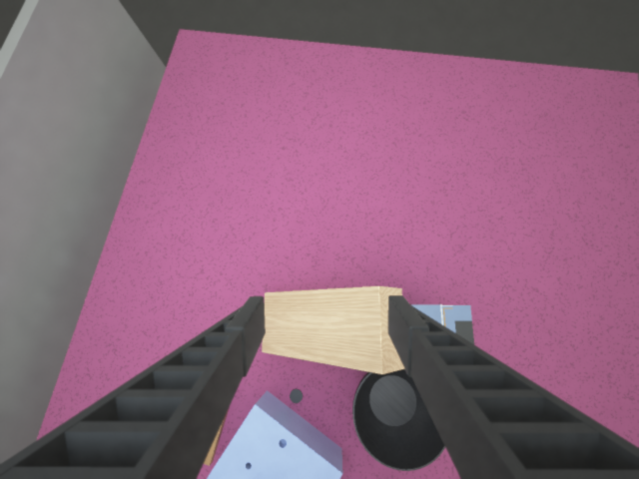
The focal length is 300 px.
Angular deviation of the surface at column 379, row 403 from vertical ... 90 degrees
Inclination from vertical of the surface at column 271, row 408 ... 0 degrees
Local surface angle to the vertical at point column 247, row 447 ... 90 degrees
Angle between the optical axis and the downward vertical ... 14 degrees
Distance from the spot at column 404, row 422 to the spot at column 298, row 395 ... 0.14 metres
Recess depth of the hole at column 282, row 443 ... 0.01 metres
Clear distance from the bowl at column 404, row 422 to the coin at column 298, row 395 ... 0.08 metres
